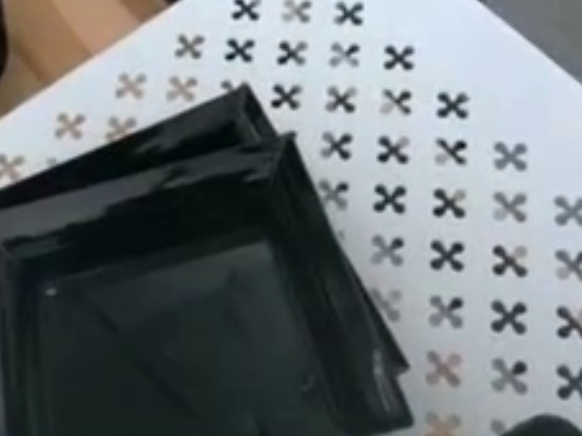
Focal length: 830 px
Euclidean distance the surface at (303, 383) to the surface at (65, 160) (millimeters):
71
the surface at (385, 344) vs the surface at (65, 160) closest:
surface at (385, 344)
foreground pick, the surface at (242, 319) vs the surface at (62, 44):
surface at (242, 319)
greater camera distance (the surface at (19, 434), the surface at (560, 373)):
surface at (560, 373)
depth at the surface at (303, 383) (millimeters):
143
